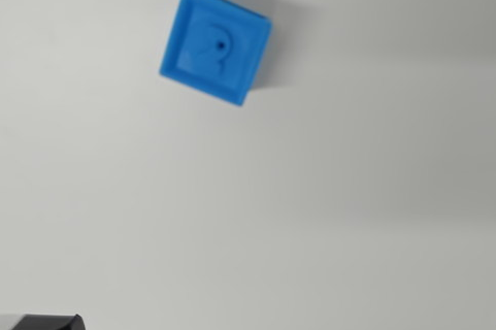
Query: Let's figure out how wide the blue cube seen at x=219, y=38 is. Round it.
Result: About 2 inches.
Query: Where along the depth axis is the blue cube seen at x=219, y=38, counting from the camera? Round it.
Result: About 12 inches.
